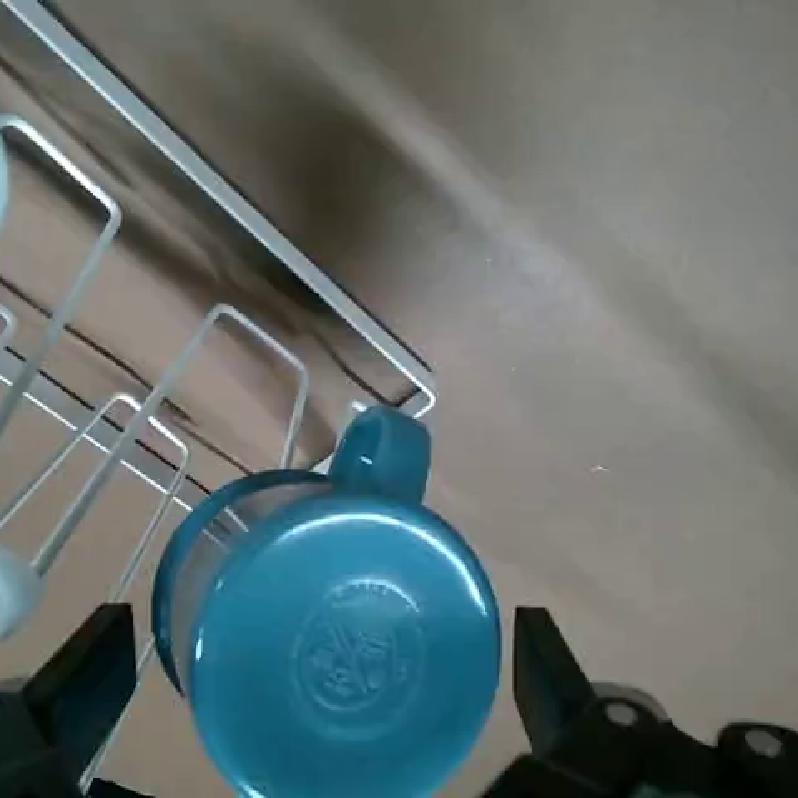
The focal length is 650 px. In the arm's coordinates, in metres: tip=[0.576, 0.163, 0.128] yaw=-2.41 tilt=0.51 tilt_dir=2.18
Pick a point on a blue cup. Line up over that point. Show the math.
Blue cup: pixel (328, 619)
Going straight down, the gripper lands at: (368, 344)
Offset right in the picture: about 0.004 m
Offset up in the picture: about 0.027 m (measured parallel to the ground, though from here the point appears below the landing spot)
Picture right, in the arm's axes = (cos(yaw), sin(yaw)) = (cos(-2.41), sin(-2.41)) = (-0.744, -0.668)
Picture up, in the arm's axes = (-sin(yaw), cos(yaw)) = (0.668, -0.744)
Move = offset right * picture right + offset up * picture up = 0.004 * (-0.744, -0.668) + 0.027 * (0.668, -0.744) = (0.015, -0.023) m
Target = tip + move = (0.576, 0.163) + (0.015, -0.023) = (0.591, 0.140) m
Length of the move = sqrt(0.015^2 + (-0.023)^2) = 0.027 m
Lined up already (within 0.02 m)? 0.027 >= 0.02, so no
